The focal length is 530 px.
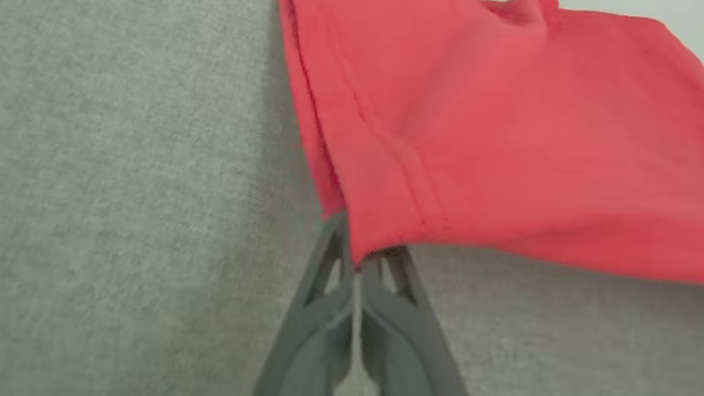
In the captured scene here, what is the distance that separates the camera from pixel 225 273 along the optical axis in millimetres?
127

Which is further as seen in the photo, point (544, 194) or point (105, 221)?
point (544, 194)

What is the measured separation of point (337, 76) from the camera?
170mm

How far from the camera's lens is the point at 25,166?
11.6 cm

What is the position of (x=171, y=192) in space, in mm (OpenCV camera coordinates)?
(-45, -2, 130)

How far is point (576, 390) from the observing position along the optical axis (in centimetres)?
16.6

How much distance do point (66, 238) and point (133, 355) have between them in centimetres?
2.9

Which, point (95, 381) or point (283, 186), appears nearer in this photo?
point (95, 381)

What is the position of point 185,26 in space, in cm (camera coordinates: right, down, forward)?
(-5.2, -5.4, 16.2)

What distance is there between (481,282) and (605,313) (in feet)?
0.19

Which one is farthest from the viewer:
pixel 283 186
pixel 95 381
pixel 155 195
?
pixel 283 186

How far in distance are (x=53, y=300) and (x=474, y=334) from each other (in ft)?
0.36

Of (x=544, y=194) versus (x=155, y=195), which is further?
(x=544, y=194)

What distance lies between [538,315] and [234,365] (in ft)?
0.34

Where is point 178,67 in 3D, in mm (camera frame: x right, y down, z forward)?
(-51, -38, 152)

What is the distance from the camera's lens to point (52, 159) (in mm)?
120

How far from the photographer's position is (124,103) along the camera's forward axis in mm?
137

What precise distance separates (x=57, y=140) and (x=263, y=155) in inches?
2.05

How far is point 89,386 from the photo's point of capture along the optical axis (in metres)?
0.10

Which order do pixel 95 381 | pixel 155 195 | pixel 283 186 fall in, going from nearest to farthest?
pixel 95 381
pixel 155 195
pixel 283 186

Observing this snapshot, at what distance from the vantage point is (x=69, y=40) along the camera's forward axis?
0.14m

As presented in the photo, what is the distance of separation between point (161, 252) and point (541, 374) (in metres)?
0.12

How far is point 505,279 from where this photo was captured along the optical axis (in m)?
0.17
